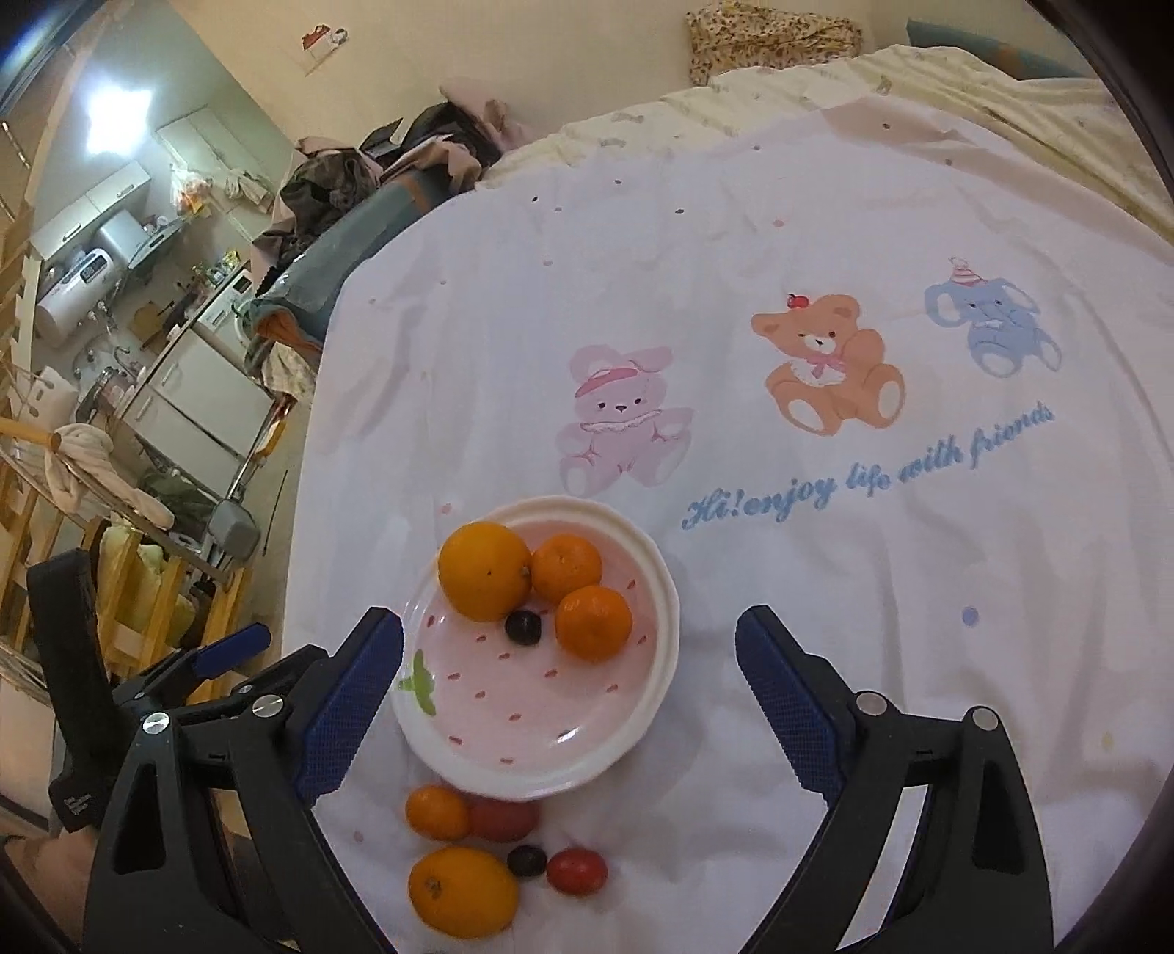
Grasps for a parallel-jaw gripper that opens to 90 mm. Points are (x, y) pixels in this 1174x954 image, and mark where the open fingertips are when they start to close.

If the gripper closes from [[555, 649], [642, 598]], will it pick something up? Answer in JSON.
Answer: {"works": true}

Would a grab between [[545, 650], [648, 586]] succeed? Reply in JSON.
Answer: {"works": true}

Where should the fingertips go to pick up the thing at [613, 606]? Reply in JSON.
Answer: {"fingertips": [[572, 674], [627, 580]]}

